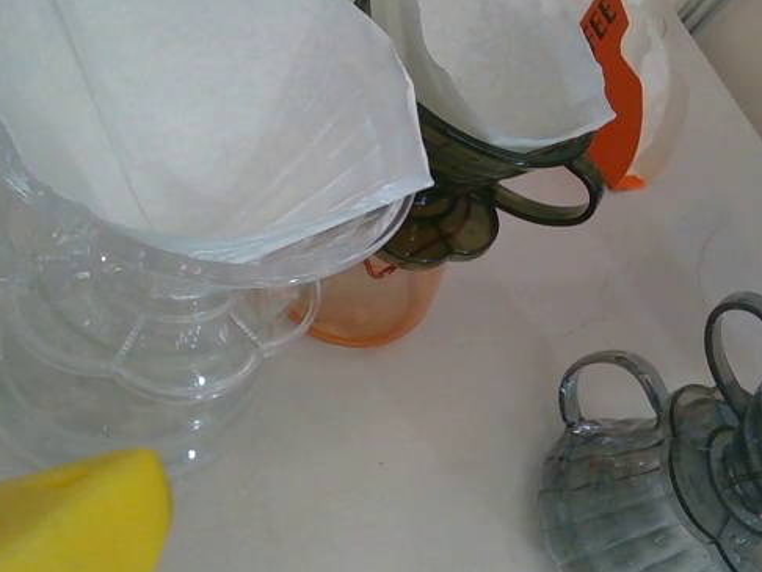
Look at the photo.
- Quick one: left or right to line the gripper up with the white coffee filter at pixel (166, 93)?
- left
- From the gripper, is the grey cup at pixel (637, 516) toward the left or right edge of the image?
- right
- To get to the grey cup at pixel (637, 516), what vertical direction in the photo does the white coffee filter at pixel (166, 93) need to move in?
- down
